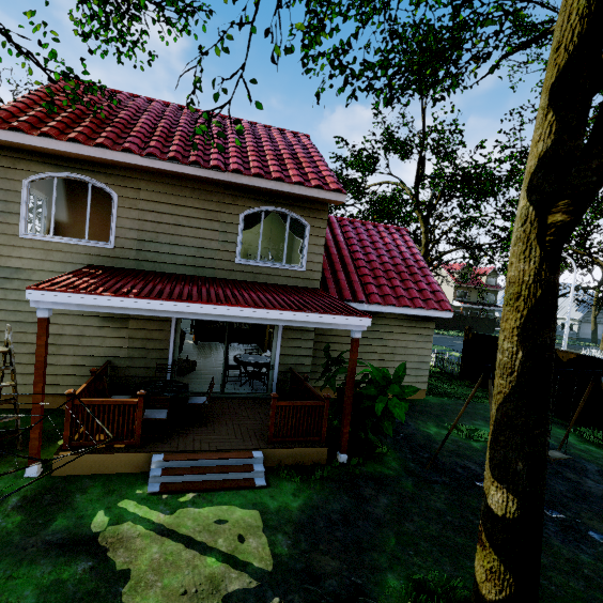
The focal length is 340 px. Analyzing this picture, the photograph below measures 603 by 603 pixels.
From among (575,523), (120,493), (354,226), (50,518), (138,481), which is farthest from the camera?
(354,226)

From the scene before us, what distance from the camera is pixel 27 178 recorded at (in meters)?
7.63

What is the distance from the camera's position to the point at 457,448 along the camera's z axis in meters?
8.73

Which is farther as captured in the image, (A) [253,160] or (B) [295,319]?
(A) [253,160]

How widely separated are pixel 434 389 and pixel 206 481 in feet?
35.3

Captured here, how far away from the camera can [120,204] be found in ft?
27.1

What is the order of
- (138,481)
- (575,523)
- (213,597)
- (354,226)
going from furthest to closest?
(354,226) → (575,523) → (138,481) → (213,597)

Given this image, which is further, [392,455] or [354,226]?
[354,226]

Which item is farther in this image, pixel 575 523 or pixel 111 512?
pixel 575 523

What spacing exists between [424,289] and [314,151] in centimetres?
618

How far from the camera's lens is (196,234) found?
8858mm

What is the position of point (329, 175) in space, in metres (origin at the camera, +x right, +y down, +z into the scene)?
(0.81, -3.67, 10.04)

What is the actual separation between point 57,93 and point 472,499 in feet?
47.2

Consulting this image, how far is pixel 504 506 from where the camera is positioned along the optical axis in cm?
309

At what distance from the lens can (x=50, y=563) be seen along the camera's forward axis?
13.1 feet

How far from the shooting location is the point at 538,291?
9.67ft

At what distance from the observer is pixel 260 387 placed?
1057 cm

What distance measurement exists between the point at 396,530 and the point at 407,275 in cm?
904

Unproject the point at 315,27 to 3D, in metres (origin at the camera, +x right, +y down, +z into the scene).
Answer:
(0.28, -5.59, 6.98)

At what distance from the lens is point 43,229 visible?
32.2ft

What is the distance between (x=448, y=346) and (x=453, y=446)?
74.1 feet

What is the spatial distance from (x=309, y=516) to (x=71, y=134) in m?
9.23

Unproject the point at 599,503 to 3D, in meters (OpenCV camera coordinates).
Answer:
(5.80, 3.94, 6.92)
